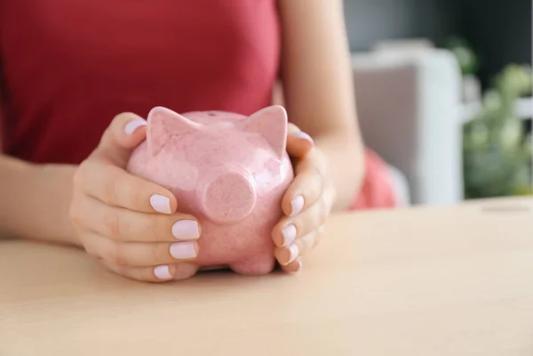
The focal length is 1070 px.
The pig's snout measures 35 mm across.
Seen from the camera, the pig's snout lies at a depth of 644 mm.
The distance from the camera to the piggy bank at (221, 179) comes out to 639 mm.
